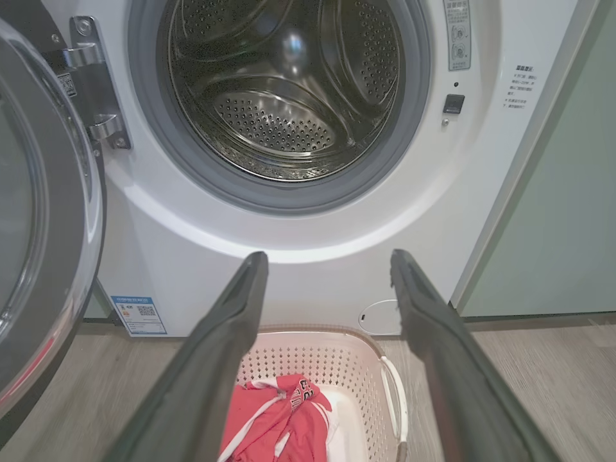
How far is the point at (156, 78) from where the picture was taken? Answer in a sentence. In this image, the depth of the point at (156, 78) is roughly 14.1 in.
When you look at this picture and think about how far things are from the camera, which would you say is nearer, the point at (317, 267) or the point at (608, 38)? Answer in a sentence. Out of the point at (317, 267) and the point at (608, 38), closest to the camera is the point at (608, 38).
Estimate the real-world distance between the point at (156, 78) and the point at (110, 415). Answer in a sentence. The point at (110, 415) lies at a distance from the point at (156, 78) of about 21.7 in.
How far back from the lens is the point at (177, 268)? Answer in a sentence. The camera is separated from the point at (177, 268) by 20.5 in.
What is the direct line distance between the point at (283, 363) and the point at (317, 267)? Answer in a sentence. The direct distance between the point at (283, 363) and the point at (317, 267) works out to 7.1 in.
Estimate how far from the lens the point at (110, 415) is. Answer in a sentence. The camera is separated from the point at (110, 415) by 22.1 in.
